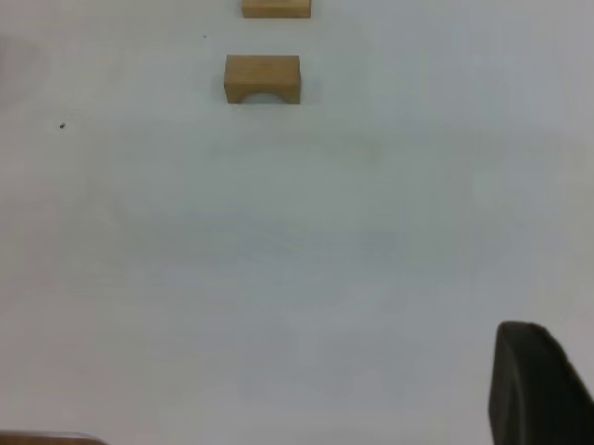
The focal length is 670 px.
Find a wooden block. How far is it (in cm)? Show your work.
Position in the image: (265, 0)
Endpoints: (242, 0), (311, 0)
Size in pixels = 311 - 242 = 69 px
Real size: about 6.5 cm
Distance from the camera = focal length * real size / size in pixels = 670 * 6.5 / 69 = 63.1 cm
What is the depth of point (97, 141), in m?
0.58
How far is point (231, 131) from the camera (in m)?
0.58
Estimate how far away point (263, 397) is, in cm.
46.6
